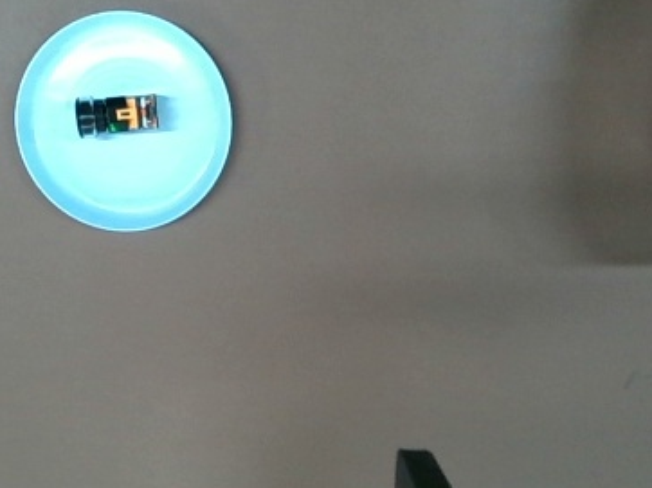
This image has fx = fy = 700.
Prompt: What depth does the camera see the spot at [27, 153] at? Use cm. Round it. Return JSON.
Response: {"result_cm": 57}

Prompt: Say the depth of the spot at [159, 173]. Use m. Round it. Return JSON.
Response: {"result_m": 0.59}

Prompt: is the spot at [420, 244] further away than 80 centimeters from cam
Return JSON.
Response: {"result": false}

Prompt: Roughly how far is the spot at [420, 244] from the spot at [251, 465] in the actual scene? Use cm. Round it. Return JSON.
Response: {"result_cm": 26}

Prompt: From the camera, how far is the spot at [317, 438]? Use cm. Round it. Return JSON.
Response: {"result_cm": 67}

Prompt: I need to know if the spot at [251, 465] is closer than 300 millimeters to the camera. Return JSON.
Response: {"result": false}

